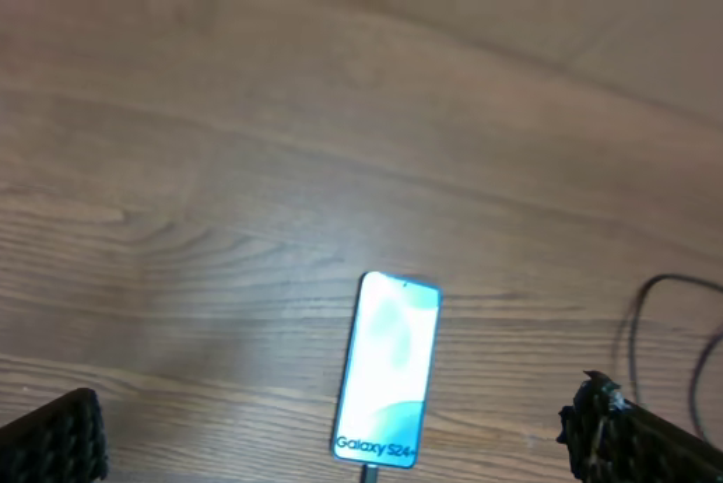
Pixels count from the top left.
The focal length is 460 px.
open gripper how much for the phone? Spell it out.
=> seventy-four millimetres
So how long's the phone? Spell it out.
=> one hundred fifty-six millimetres
